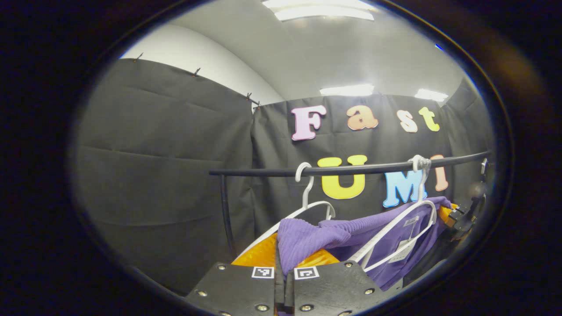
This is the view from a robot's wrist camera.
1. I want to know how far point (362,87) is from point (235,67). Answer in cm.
Around 227.3 cm.
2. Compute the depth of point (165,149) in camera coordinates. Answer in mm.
Around 578 mm.
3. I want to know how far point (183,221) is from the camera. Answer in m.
Around 0.576 m.
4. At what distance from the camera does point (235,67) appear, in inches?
Around 60.2 in.
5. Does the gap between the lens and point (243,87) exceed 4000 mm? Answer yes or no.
No.
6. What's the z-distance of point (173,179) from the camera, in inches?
Around 23.5 in.
